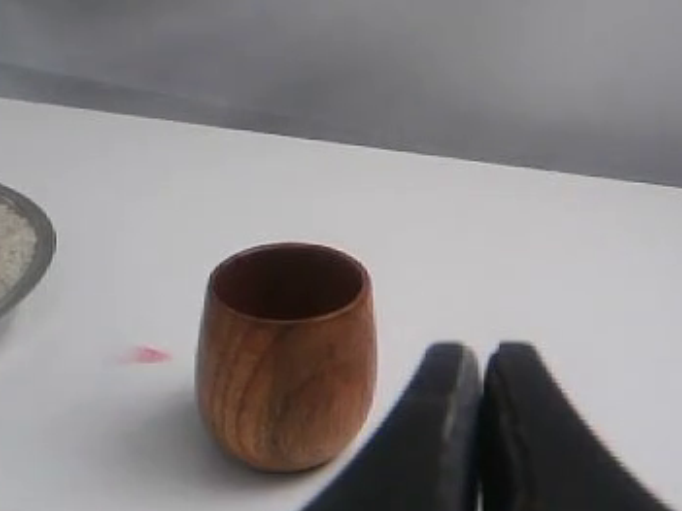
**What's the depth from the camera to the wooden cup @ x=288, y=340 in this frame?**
Along the camera's viewing axis, the wooden cup @ x=288, y=340 is 36.1 centimeters out.

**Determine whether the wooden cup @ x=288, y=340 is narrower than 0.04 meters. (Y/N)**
N

